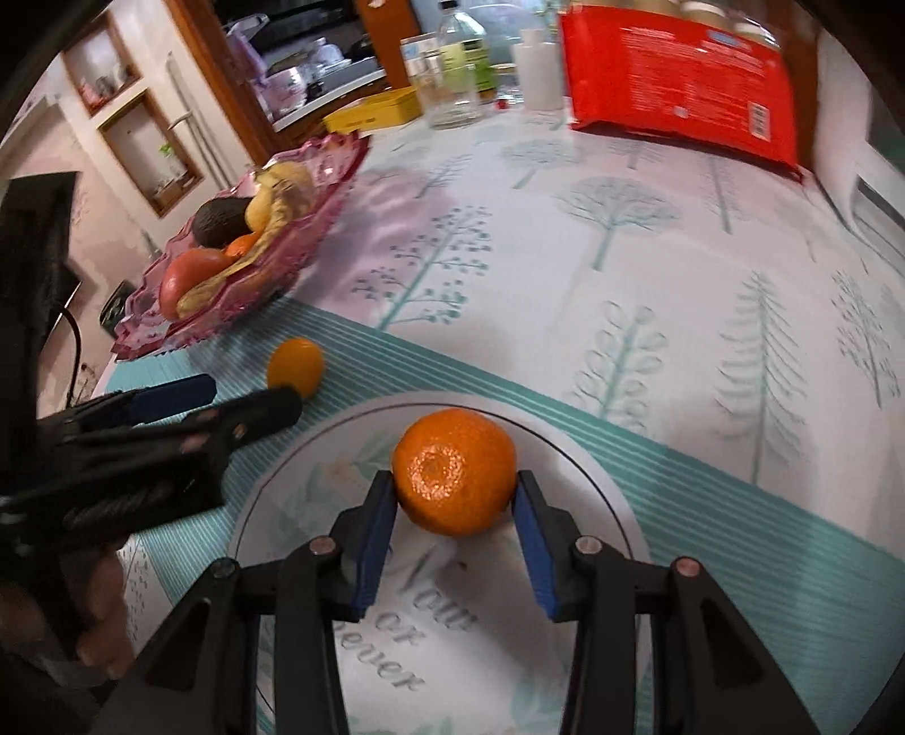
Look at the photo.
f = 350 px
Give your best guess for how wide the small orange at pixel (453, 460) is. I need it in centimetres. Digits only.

4.1

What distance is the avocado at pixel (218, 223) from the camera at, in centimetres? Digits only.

24.5

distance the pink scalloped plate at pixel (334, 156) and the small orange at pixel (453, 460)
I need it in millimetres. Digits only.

301

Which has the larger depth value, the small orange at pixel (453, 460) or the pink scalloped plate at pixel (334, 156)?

pink scalloped plate

